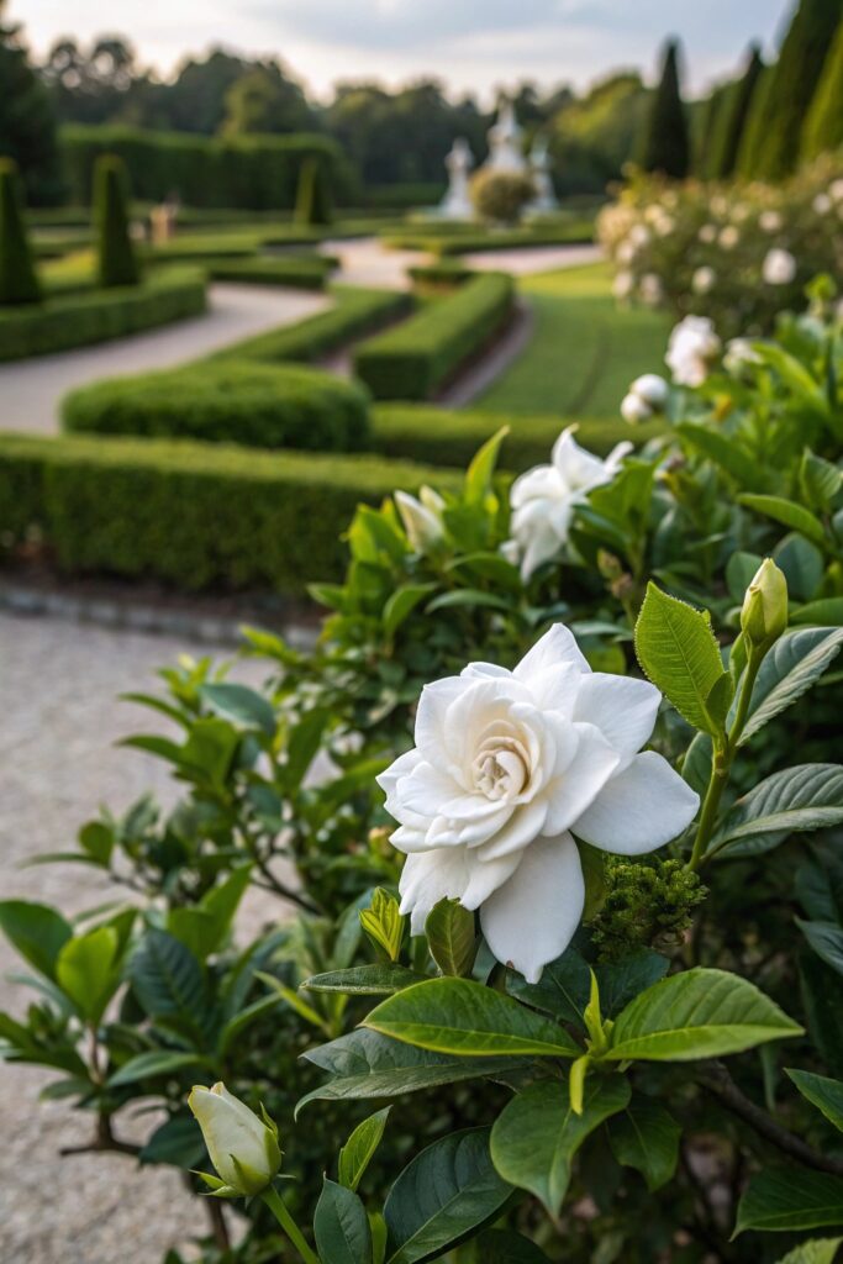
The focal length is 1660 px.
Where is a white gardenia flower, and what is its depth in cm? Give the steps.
Pixel: (527, 795)
Edges: (419, 932), (606, 677)
Size in pixels = sqrt((606 - 419)**2 + (932 - 677)**2) = 316 px
Actual size ~ 8.7 cm
Depth = focal length * actual size / size in pixels = 1660 * 8.7 / 316 = 45.7 cm
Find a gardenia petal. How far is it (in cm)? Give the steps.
Pixel: (536, 906)
Edges: (511, 964), (568, 835)
Size in pixels = sqrt((568 - 511)**2 + (964 - 835)**2) = 141 px
Actual size ~ 3.9 cm
Depth = focal length * actual size / size in pixels = 1660 * 3.9 / 141 = 45.9 cm
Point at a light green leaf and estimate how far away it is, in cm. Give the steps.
Pixel: (468, 1021)
Edges: (377, 1006), (577, 1044)
Size in pixels = sqrt((577 - 377)**2 + (1044 - 1006)**2) = 204 px
Actual size ~ 5.6 cm
Depth = focal length * actual size / size in pixels = 1660 * 5.6 / 204 = 45.6 cm
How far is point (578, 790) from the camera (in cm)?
45.4
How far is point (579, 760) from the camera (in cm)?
45.6
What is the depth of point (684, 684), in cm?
47.3
